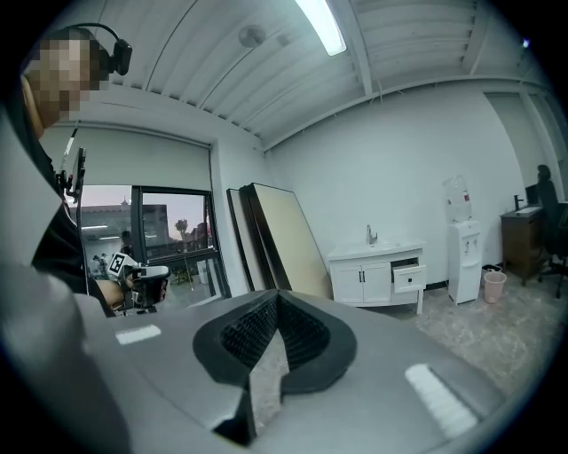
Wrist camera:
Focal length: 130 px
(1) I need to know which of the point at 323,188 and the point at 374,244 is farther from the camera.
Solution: point at 323,188
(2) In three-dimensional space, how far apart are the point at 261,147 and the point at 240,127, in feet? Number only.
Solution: 1.9
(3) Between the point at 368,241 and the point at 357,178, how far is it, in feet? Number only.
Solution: 2.9
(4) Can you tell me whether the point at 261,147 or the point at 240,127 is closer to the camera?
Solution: point at 240,127
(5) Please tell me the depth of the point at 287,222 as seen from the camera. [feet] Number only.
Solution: 5.6
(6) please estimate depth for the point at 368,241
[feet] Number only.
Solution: 5.3
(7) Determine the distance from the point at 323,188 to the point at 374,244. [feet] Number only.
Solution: 3.6
